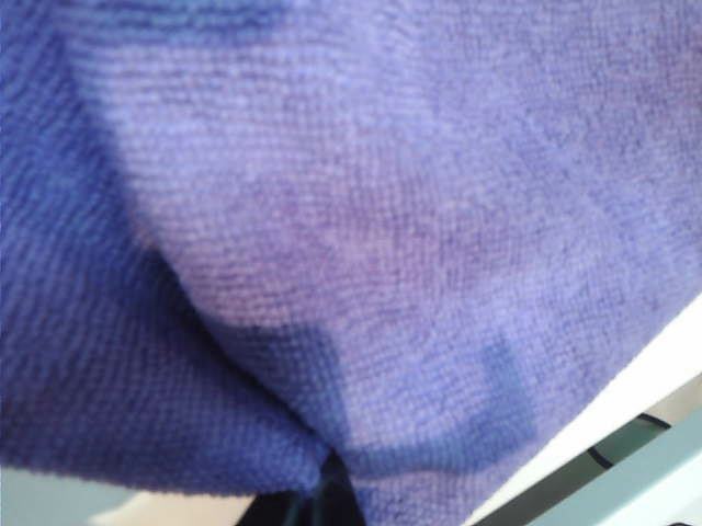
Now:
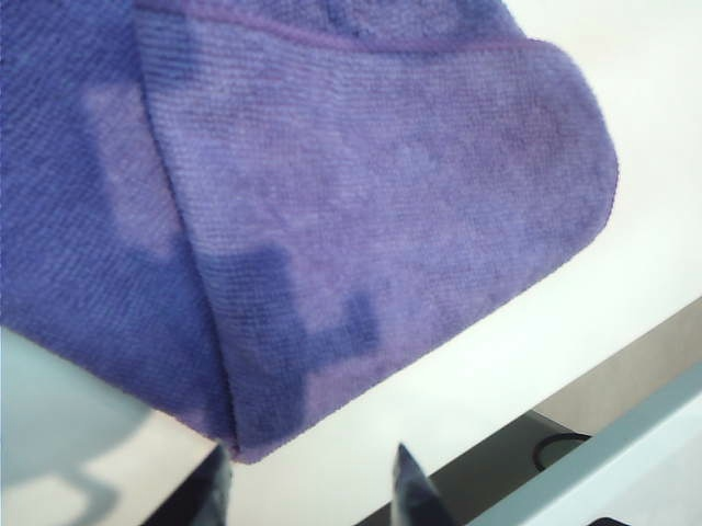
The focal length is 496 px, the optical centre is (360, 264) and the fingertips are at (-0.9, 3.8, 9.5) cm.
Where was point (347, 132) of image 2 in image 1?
[435, 98]
